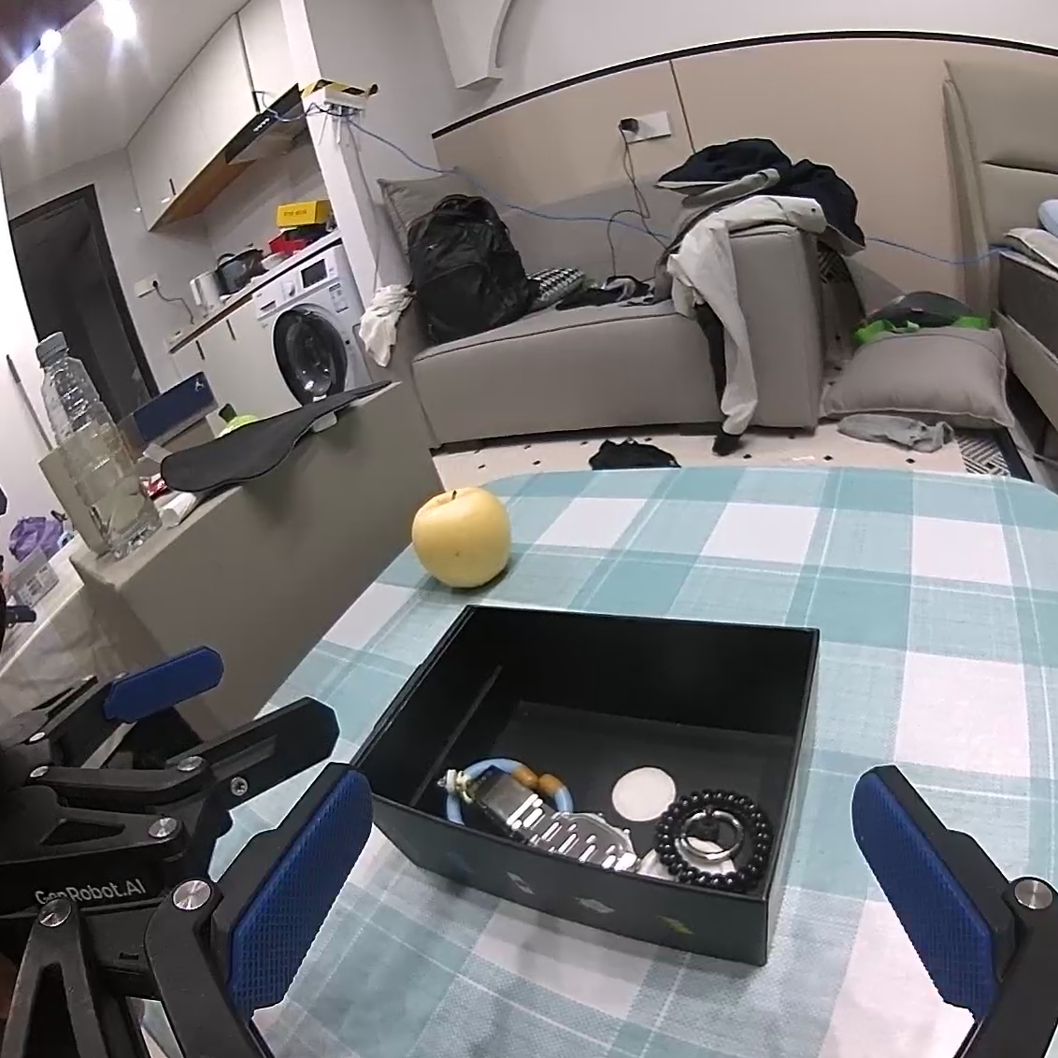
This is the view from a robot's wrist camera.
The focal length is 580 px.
Query: Assuming the yellow apple and the white disc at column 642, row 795 were identical in real size, which would cover more pixels, the yellow apple or the white disc? Return JSON.
Result: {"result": "the white disc"}
Query: Were the two exactly the same model, which would appear tinier in this gripper's view, the white disc or the yellow apple? Return JSON.
Result: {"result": "the yellow apple"}
Query: To slide the white disc toward the yellow apple, which way do I push it, left or right, from the camera's view? Return JSON.
Result: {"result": "left"}
Query: With the camera looking straight north, which compass direction, west or east, leads from the white disc toward the yellow apple? Return JSON.
Result: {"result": "west"}
Query: If the photo were a map with north at the top, would the white disc be north of the yellow apple? Return JSON.
Result: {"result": "no"}
